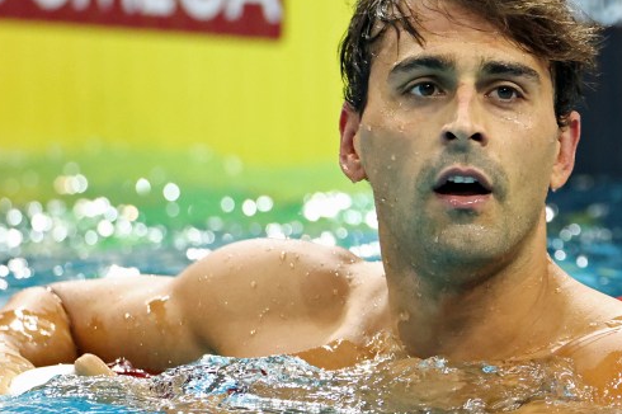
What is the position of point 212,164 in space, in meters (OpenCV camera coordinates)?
(-0.47, -0.20, 13.64)

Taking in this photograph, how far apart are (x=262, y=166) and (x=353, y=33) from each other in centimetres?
835

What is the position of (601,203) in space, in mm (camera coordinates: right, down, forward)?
(1314, -14, 12986)

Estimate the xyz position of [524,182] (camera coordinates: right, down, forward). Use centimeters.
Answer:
(35, -4, 473)

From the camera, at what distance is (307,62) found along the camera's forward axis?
46.1ft

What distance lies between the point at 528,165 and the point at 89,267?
17.2 ft

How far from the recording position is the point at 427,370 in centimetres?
505

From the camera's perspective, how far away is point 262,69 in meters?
13.9

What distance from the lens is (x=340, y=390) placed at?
510 cm

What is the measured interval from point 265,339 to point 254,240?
501mm

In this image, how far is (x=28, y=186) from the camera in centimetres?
1261

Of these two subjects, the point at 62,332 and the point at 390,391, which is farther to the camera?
the point at 62,332

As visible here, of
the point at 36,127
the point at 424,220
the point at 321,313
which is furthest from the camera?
the point at 36,127

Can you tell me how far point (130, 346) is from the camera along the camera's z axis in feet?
19.8

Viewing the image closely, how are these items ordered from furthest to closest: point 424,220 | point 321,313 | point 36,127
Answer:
point 36,127, point 321,313, point 424,220

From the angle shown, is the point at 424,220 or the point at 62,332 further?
the point at 62,332

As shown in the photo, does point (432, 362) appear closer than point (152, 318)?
Yes

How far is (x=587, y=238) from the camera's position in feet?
36.4

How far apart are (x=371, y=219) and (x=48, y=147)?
2.36m

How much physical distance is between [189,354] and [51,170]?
725 cm

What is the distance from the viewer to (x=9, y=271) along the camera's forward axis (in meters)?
9.74

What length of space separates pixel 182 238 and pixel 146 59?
297 centimetres

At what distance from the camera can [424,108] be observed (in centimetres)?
485
